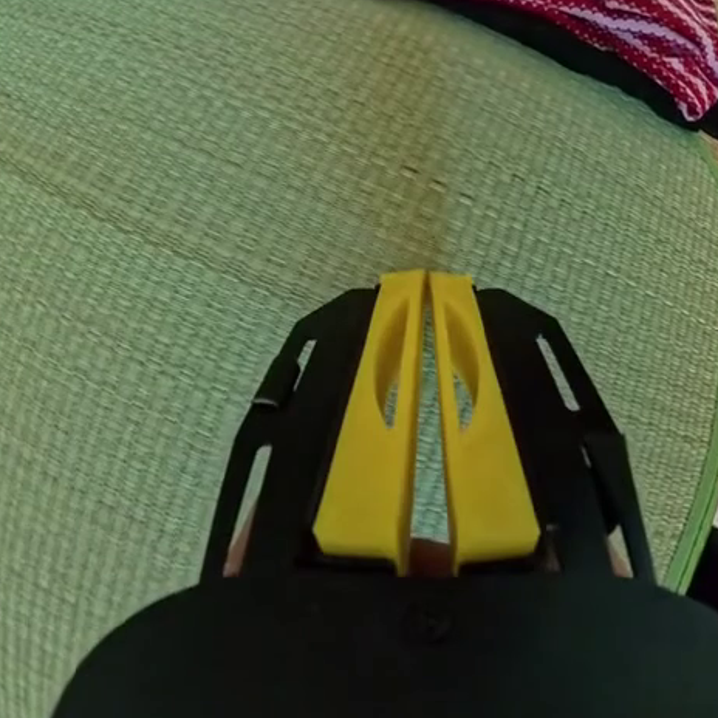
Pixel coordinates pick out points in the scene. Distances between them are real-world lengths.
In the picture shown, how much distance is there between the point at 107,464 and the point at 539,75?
33.6cm

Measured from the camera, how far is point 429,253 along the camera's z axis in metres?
0.215

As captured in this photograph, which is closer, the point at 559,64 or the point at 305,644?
the point at 305,644

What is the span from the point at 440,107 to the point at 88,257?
0.205m

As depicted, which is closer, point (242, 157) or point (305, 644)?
point (305, 644)

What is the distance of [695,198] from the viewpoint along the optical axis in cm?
24.1

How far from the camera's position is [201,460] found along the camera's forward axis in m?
0.197

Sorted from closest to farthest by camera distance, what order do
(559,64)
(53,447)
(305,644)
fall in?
(305,644), (53,447), (559,64)

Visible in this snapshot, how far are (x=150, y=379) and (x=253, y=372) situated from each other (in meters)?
0.049

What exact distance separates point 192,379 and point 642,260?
26.9 cm

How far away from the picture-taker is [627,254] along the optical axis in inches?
9.12

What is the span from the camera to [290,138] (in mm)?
207

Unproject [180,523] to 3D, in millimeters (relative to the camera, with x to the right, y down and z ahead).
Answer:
(-85, 78, 193)

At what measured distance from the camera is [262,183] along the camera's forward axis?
0.671 ft

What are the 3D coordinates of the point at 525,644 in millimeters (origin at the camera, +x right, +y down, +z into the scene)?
(20, 38, 48)

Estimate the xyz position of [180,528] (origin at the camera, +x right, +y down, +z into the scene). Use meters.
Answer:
(-0.085, 0.081, 0.193)

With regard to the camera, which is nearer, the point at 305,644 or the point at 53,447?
the point at 305,644

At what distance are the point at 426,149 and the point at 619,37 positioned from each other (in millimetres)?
170

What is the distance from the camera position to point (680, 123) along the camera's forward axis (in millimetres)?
233

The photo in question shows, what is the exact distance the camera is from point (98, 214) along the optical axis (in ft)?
0.632

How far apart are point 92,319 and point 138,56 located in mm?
148

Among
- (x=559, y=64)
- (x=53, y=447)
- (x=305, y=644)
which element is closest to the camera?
(x=305, y=644)

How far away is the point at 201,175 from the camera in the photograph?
20.0cm
